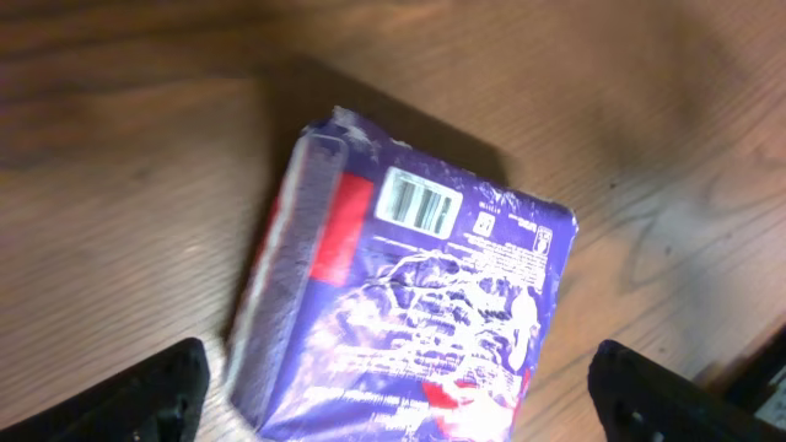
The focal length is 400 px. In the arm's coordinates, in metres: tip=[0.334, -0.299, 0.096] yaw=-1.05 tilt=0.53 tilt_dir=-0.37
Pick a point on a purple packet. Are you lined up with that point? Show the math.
Purple packet: at (397, 311)
Where the gripper would land: (337, 305)
Gap right in the image ≈ 0.022 m
Gap up in the image ≈ -0.004 m
Image right, in the arm's axes = (cos(yaw), sin(yaw)) = (cos(-1.05), sin(-1.05)) = (0.498, -0.867)
Image up, in the arm's axes = (-sin(yaw), cos(yaw)) = (0.867, 0.498)
Move = gap right × image right + gap up × image up = 0.022 × (0.498, -0.867) + (-0.004) × (0.867, 0.498) = (0.007, -0.021) m
Goal = tip + move = (0.334, -0.299) + (0.007, -0.021) = (0.341, -0.320) m
Length of the move = √(0.007² + (-0.021)²) = 0.022 m
Lined up (within 0.02 m)? 0.022 ≥ 0.02, so no
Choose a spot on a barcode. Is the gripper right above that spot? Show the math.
Barcode: at (419, 203)
Where the gripper would land: (337, 305)
Gap right in the image ≈ 0.030 m
Gap up in the image ≈ 0.035 m
Image right, in the arm's axes = (cos(yaw), sin(yaw)) = (cos(-1.05), sin(-1.05)) = (0.498, -0.867)
Image up, in the arm's axes = (-sin(yaw), cos(yaw)) = (0.867, 0.498)
Move = gap right × image right + gap up × image up = 0.030 × (0.498, -0.867) + 0.035 × (0.867, 0.498) = (0.045, -0.009) m
Goal = tip + move = (0.334, -0.299) + (0.045, -0.009) = (0.379, -0.308) m
Length of the move = √(0.045² + (-0.009)²) = 0.046 m
Lined up (within 0.02 m)? 0.046 ≥ 0.02, so no
